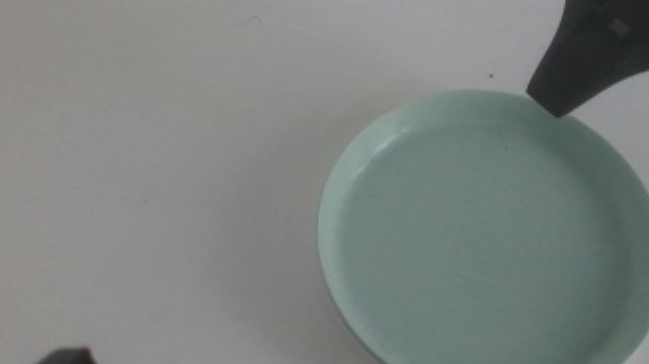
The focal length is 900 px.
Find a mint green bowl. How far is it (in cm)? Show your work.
Location: (490, 235)
Edge pixels: (333, 170), (648, 327)
Size in pixels = sqrt((648 - 333)**2 + (327 - 170)**2) = 352 px
Real size ~ 18.7 cm
Distance = focal length * real size / size in pixels = 900 * 18.7 / 352 = 47.8 cm
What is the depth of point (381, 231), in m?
0.508
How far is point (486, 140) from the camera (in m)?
0.545
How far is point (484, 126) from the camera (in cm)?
54.7
